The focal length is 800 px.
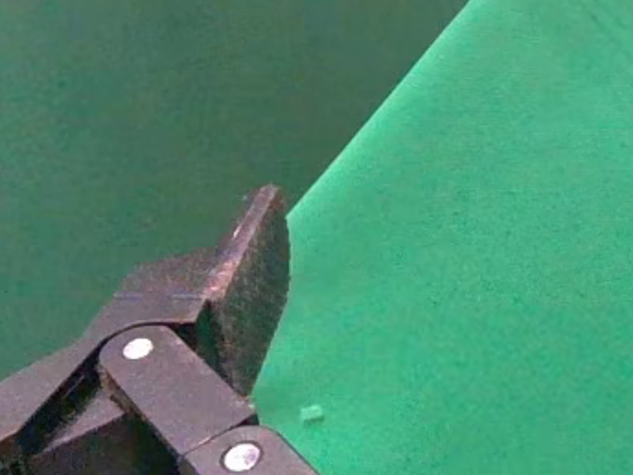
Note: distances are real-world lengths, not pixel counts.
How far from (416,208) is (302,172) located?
0.077 meters

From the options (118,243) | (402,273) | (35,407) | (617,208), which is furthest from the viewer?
(118,243)

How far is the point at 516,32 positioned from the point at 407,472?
21.8 centimetres

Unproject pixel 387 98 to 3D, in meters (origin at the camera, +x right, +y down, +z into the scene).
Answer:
(0.035, -0.069, 0.394)

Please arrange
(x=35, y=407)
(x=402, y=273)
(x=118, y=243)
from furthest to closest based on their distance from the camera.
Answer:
(x=118, y=243)
(x=402, y=273)
(x=35, y=407)

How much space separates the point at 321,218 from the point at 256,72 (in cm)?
9.2

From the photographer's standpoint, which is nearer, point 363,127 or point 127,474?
point 127,474

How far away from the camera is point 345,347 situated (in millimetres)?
423

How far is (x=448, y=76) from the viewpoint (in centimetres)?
36.9

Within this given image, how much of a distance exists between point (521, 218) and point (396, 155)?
0.075m

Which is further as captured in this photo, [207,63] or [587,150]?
[207,63]

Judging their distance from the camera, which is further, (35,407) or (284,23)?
(284,23)

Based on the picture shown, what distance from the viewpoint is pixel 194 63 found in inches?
19.15

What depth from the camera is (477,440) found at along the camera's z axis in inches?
14.65

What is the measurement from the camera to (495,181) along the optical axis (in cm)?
35.6

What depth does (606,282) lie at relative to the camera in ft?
1.062

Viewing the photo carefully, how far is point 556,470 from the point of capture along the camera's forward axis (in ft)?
1.135

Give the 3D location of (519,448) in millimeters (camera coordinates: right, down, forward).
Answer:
(91, 95, 357)

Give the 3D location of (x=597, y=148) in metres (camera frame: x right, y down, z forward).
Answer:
(0.118, -0.037, 0.322)

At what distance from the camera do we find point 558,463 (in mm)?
346

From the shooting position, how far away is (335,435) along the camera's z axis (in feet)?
1.414

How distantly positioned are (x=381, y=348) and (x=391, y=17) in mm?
164

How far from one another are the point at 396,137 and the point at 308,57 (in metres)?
0.073
